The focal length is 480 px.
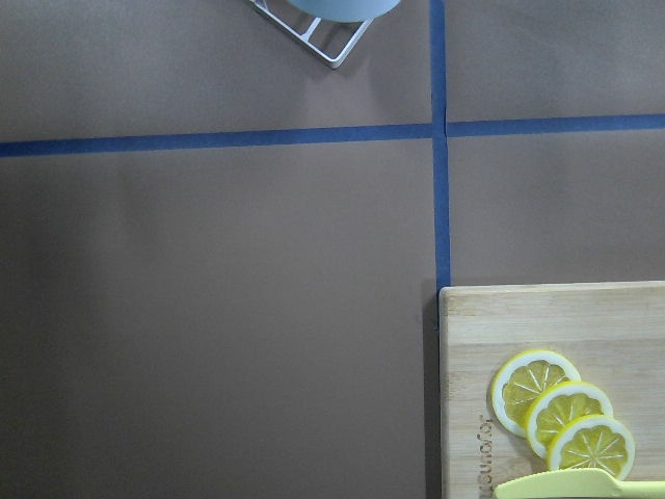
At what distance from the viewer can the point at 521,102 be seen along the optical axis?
0.320 m

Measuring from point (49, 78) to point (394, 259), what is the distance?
26.2 centimetres

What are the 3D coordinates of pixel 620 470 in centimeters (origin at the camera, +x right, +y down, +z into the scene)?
(18.7, 14.2, 31.3)

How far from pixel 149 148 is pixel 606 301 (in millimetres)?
317

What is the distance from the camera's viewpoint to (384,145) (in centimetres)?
32.2

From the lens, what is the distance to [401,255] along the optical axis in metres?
0.326

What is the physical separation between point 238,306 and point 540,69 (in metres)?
0.256

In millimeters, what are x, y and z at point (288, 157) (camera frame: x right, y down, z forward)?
(-30, -63, 324)

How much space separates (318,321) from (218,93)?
167mm

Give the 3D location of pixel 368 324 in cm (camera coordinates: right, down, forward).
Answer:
(2.4, 4.9, 32.8)

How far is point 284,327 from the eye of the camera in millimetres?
329

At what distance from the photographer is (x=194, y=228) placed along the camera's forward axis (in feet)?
1.072

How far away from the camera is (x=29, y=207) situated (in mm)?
327

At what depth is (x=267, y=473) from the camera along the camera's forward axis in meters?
0.334

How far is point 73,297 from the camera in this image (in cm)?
33.0

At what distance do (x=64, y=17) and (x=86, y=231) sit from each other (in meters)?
0.143

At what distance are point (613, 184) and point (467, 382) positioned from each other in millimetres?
164

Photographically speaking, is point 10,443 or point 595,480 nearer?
point 595,480

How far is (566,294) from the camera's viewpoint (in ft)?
1.022
